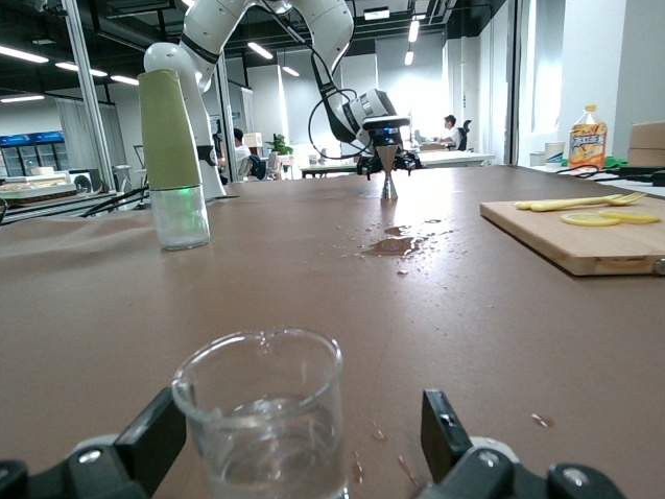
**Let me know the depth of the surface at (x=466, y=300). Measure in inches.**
Around 12.2 in.

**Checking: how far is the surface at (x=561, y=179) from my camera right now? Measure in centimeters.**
That's 105.4 cm.

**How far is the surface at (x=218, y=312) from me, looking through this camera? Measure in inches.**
It's about 12.7 in away.

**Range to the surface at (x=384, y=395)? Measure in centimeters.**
Approximately 20.0 cm.

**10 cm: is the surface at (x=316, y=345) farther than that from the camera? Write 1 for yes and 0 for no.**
1

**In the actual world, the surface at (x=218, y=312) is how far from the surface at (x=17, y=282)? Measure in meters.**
That's roughly 0.293 m.

